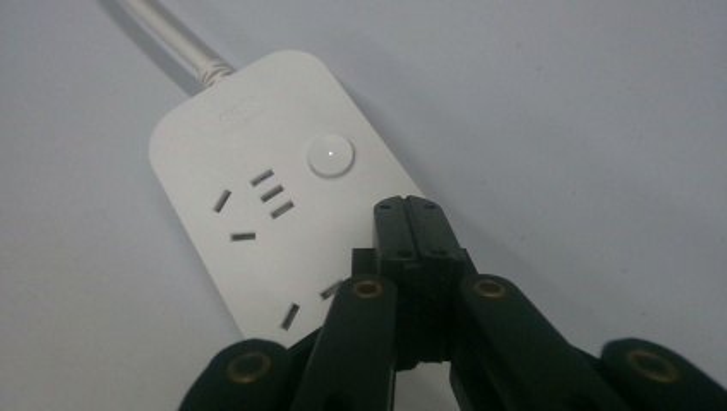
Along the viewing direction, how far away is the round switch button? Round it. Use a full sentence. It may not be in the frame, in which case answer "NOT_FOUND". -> The z-distance from the camera to the round switch button is 12 centimeters.
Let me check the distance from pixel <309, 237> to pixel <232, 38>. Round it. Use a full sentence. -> Between pixel <309, 237> and pixel <232, 38>, the distance is 11 centimeters.
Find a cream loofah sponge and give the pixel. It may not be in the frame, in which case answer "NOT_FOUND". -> NOT_FOUND
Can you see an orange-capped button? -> no
